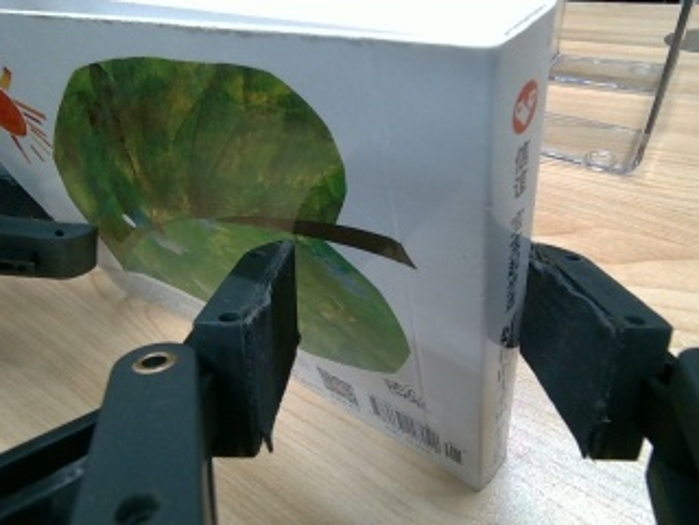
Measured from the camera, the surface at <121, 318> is 21.5 cm away.
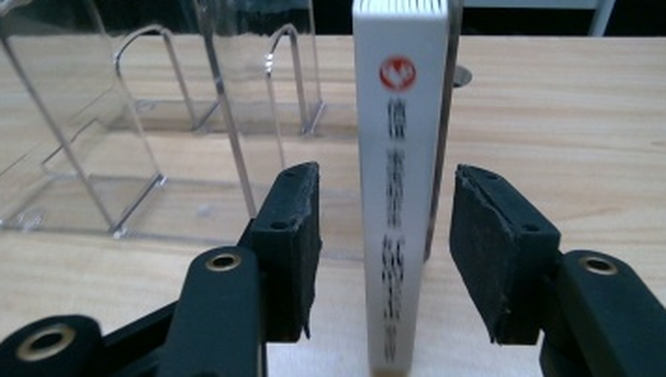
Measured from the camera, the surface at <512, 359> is 15.3 cm away.
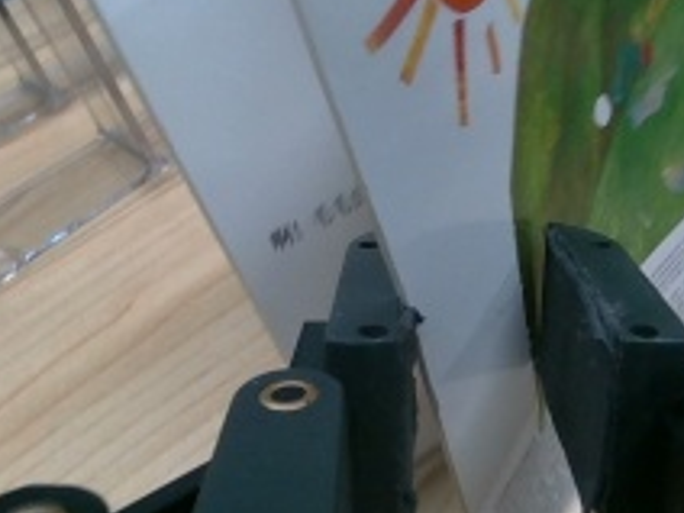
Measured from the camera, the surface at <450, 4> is 7.9 cm away.
